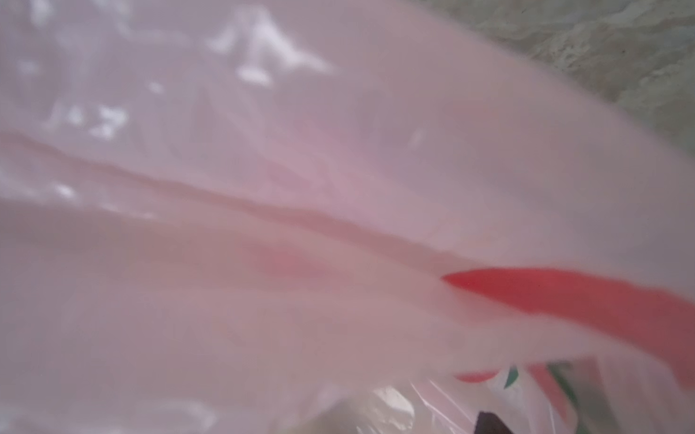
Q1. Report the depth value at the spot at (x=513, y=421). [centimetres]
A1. 14.3 cm

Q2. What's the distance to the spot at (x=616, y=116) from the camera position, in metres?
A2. 0.154 m

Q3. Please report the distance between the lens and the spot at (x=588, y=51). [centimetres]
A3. 16.4 cm

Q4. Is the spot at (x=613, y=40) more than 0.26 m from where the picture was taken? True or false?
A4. false

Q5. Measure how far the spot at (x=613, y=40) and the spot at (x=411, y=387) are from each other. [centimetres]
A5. 19.9 cm

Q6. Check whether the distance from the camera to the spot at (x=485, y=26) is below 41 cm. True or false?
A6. true

